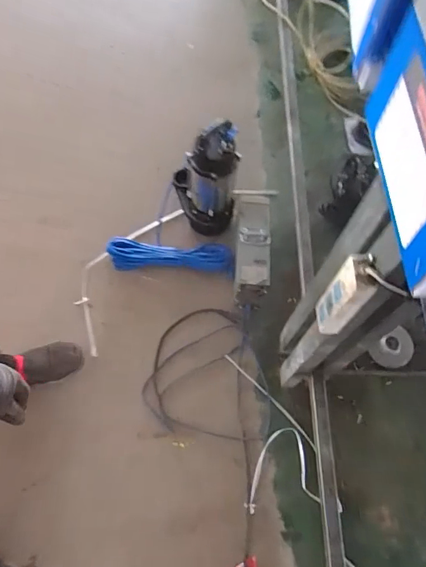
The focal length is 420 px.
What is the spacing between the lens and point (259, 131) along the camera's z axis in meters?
1.492

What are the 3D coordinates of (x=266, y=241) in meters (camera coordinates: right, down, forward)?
(0.149, -0.117, 1.169)

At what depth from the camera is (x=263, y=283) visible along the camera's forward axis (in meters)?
1.143

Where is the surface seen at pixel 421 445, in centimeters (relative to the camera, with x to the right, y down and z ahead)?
(55.0, 42.7, 111.0)

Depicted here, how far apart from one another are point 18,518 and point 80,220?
0.861m

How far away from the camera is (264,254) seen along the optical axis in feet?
3.809

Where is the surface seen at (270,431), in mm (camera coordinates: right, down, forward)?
(151, 387, 1097)

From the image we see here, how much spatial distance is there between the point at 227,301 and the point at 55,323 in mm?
491

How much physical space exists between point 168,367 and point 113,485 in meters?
0.324

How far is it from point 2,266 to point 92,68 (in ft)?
3.117

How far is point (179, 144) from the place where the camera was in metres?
1.475

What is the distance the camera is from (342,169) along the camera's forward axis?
1.374 meters

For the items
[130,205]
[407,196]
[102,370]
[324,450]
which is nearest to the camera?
[407,196]

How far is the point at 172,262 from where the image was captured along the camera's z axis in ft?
4.145

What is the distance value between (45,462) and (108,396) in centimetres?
22.4

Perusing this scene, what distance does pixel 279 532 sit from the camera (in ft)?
3.308

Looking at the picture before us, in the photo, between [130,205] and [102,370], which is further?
[130,205]

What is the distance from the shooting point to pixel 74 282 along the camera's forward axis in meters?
1.248

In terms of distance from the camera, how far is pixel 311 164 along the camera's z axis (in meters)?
1.475

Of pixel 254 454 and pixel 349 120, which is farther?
pixel 349 120

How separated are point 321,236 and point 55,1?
157.3 cm

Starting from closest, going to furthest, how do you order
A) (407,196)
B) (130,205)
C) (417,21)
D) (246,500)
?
(417,21) → (407,196) → (246,500) → (130,205)

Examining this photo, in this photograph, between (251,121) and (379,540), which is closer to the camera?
(379,540)
